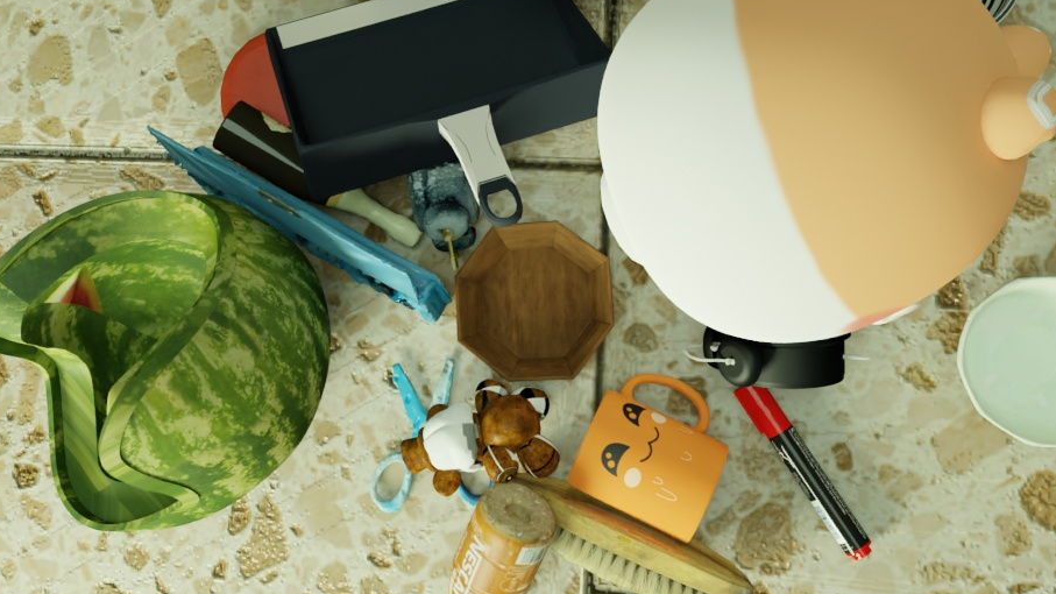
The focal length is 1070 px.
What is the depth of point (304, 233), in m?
0.807
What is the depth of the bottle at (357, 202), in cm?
87.6
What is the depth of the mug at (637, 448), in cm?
80.1
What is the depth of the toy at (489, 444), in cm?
82.4
